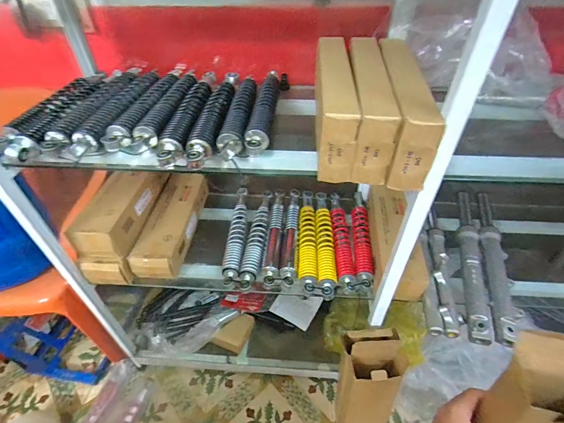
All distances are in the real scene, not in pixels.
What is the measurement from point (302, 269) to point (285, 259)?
5.4 centimetres

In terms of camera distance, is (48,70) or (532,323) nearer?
(48,70)

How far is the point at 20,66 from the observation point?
76.2cm

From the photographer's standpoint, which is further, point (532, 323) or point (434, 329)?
point (532, 323)

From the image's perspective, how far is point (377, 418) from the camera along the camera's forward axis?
0.961 metres

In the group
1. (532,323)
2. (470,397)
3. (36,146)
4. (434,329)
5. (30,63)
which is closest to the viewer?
(470,397)

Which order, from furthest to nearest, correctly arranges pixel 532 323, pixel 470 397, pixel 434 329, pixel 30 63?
pixel 532 323
pixel 30 63
pixel 434 329
pixel 470 397

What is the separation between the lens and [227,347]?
1022 mm

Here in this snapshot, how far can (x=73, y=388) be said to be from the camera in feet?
3.430

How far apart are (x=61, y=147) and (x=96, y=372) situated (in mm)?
893

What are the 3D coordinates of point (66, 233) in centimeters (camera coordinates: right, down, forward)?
(-48.8, 5.0, 71.7)

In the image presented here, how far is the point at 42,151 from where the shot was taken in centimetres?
53.4

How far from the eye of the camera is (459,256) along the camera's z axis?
31.23 inches

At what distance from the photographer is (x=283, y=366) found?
1.014 meters

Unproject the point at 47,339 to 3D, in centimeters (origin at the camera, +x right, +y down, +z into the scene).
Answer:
(-82.5, 45.0, 111.3)

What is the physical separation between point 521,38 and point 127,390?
139.6 cm

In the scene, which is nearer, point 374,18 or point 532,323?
point 374,18

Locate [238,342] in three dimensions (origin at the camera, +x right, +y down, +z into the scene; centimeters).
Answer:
(-14.1, 42.7, 103.2)

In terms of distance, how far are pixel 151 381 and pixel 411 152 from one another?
1.085 meters

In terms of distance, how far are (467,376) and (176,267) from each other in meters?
0.848

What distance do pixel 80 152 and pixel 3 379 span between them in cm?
105.3

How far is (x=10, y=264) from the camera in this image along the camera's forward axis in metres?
0.779

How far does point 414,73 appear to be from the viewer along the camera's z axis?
0.521m
